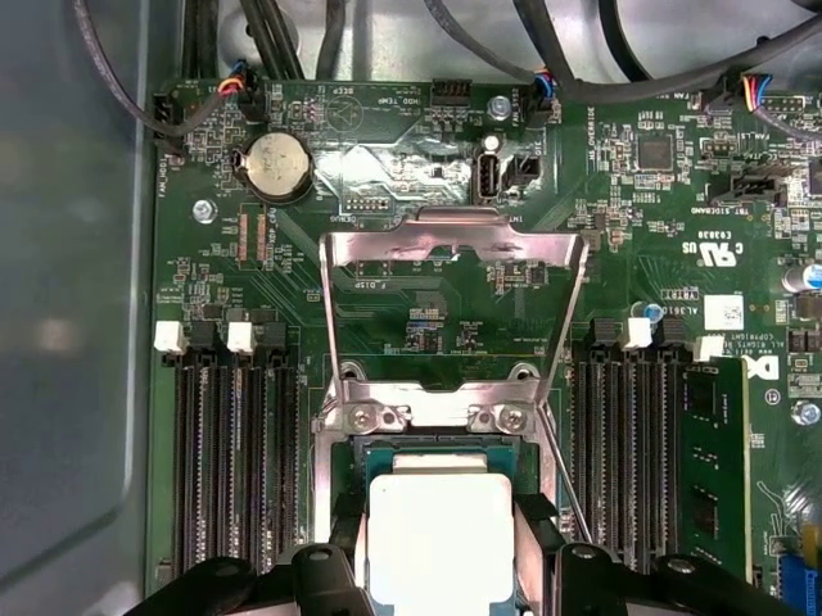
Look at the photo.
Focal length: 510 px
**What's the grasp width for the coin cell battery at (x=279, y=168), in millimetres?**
Best guess: 24 mm.

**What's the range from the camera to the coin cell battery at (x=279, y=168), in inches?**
Looks like 6.2 in.

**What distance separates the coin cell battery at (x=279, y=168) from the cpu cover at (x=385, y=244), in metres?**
They're about 0.063 m apart.

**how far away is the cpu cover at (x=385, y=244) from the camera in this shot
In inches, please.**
Estimated at 4.5 in.

